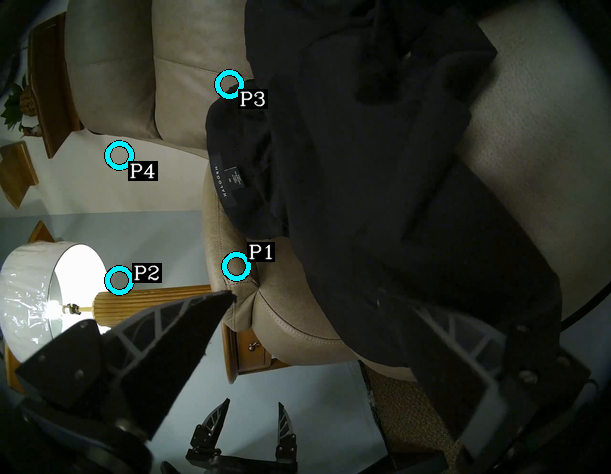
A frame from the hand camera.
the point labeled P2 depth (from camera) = 1122 mm
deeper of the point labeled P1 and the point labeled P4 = the point labeled P4
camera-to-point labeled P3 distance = 456 mm
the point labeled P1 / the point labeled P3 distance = 384 mm
